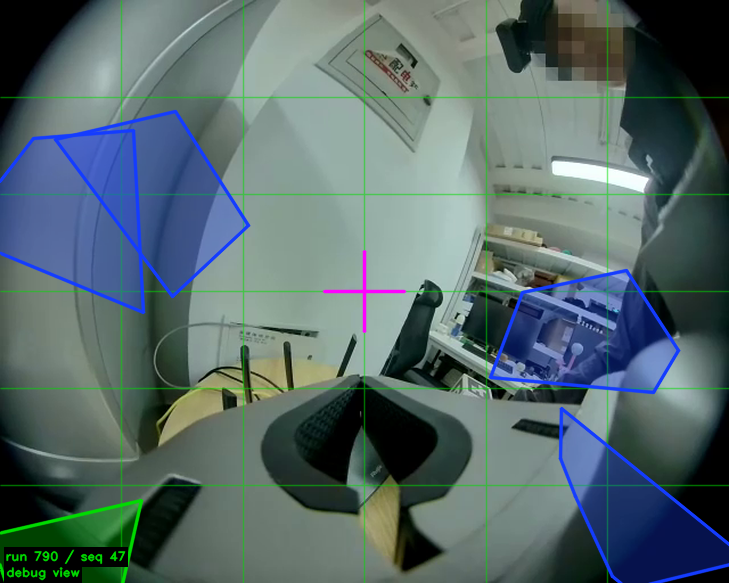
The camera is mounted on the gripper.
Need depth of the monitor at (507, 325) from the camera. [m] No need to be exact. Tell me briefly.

1.26 metres from the camera.

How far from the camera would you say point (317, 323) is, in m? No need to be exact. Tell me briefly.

Depth: 0.60 metres.

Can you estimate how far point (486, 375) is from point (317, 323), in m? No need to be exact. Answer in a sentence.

It's about 1.24 metres.

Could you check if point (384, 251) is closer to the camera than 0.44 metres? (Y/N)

N.

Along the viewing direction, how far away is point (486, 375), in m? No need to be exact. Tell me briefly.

Somewhere near 1.02 metres.

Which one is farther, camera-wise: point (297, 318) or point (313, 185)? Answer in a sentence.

Point (297, 318) is farther.

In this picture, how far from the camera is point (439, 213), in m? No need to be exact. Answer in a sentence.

That's 0.82 metres.

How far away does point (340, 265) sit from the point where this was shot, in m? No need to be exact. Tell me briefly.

Roughly 0.58 metres from the viewpoint.

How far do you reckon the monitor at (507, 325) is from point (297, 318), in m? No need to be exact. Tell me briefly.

Just about 1.68 metres.

